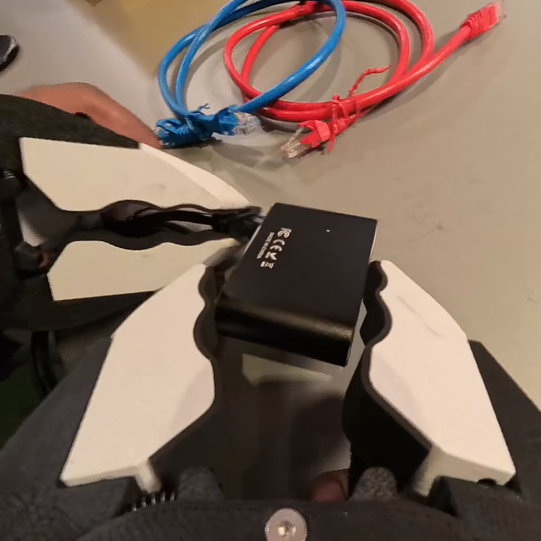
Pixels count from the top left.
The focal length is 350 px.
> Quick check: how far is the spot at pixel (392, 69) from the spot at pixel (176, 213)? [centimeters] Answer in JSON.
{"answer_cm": 17.1}
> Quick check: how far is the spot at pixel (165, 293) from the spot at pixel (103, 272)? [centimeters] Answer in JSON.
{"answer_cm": 6.6}
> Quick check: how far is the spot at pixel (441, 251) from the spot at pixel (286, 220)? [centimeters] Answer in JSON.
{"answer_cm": 7.9}
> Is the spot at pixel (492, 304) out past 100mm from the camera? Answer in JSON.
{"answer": true}
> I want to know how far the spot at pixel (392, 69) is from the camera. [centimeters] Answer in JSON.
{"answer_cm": 23.2}
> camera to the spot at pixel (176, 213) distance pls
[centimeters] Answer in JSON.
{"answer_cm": 18.5}
